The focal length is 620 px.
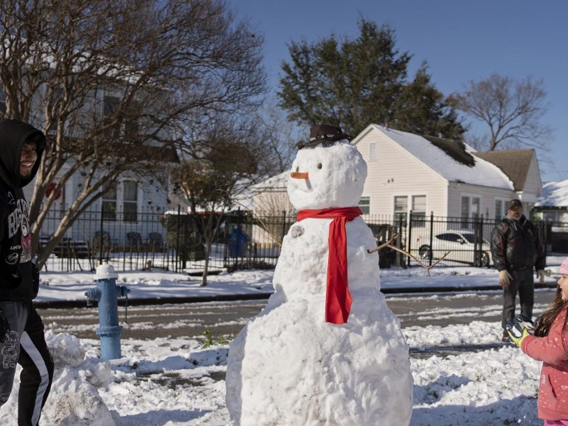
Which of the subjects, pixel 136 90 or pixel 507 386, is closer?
pixel 507 386

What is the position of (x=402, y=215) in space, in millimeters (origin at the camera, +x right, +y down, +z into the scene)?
(5051, 107, 26083)

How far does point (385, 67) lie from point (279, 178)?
56.7 ft

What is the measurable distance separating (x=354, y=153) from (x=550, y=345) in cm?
156

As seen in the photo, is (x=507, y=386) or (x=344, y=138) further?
(x=507, y=386)

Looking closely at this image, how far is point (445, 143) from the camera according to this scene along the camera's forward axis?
109 ft

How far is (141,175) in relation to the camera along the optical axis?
12.7 m

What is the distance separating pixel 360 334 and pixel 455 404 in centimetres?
200

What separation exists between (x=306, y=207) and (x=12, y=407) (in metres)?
2.22

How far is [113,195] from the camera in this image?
2363cm

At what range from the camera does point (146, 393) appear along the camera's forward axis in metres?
5.06

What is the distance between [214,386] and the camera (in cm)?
535

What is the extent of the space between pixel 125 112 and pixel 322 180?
8793 millimetres

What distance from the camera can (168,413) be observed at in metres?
4.58

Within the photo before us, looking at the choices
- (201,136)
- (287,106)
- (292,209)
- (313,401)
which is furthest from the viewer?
(287,106)

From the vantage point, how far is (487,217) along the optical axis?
28947 mm

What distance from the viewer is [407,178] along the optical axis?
1144 inches

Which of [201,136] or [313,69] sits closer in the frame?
[201,136]

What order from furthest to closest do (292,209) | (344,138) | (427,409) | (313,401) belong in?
(292,209) > (427,409) > (344,138) > (313,401)

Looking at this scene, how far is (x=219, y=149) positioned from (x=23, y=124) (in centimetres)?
919

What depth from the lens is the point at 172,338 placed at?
320 inches

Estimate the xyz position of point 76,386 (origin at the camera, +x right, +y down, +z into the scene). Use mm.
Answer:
(-1367, 1144, 4119)

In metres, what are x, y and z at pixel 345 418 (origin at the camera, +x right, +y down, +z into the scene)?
(0.32, 1.06, 3.16)
